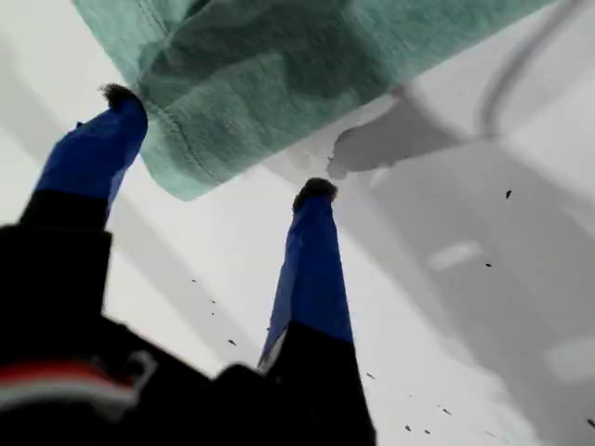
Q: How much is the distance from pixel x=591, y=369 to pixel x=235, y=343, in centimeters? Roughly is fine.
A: 16
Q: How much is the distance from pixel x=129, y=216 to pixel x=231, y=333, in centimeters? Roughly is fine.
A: 8
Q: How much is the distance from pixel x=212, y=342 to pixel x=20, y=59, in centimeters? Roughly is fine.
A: 16
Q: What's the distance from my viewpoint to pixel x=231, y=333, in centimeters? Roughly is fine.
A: 24
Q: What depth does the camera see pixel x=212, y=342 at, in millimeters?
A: 257
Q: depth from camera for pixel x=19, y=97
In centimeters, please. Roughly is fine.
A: 19
